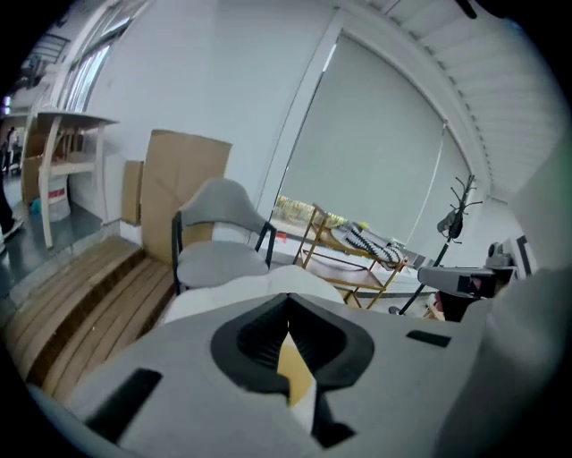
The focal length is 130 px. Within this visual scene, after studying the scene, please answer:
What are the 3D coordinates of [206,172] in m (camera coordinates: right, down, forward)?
(-0.483, -0.345, 0.727)

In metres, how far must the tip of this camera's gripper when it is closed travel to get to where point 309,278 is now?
0.580

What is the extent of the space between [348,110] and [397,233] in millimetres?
1389

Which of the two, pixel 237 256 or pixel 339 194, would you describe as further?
pixel 339 194

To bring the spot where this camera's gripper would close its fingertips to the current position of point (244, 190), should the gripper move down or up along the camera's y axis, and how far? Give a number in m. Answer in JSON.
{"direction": "up", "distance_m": 0.289}

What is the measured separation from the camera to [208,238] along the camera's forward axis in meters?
0.890

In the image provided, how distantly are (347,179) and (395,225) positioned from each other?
0.847 metres

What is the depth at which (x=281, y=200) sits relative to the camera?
1193 millimetres

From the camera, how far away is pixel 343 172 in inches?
40.16

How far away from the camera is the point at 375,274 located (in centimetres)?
118.3

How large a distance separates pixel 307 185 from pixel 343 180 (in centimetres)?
31.7

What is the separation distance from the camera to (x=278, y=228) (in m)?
1.251

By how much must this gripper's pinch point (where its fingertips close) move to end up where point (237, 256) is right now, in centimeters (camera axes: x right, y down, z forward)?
(-26.3, 9.6, 57.5)

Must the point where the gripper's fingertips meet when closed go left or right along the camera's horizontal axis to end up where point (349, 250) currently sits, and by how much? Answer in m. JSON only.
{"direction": "right", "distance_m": 0.334}

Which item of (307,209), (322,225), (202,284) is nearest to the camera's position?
(202,284)

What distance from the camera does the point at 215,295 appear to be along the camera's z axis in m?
0.452

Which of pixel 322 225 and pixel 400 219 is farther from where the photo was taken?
pixel 400 219

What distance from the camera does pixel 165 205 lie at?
0.739 m

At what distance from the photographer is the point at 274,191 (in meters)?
0.842

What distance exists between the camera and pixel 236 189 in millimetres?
791

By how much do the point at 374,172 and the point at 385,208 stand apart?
0.401 m

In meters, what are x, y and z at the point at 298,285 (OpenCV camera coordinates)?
(0.064, 0.274, 0.609)

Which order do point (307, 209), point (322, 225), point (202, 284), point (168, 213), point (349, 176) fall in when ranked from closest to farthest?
point (202, 284), point (322, 225), point (168, 213), point (349, 176), point (307, 209)

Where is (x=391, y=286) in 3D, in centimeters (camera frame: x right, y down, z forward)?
(130.7, 72.5, 134.1)

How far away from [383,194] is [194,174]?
1.580 metres

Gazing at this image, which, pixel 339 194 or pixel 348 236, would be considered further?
pixel 339 194

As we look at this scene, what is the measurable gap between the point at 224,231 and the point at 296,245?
1.979ft
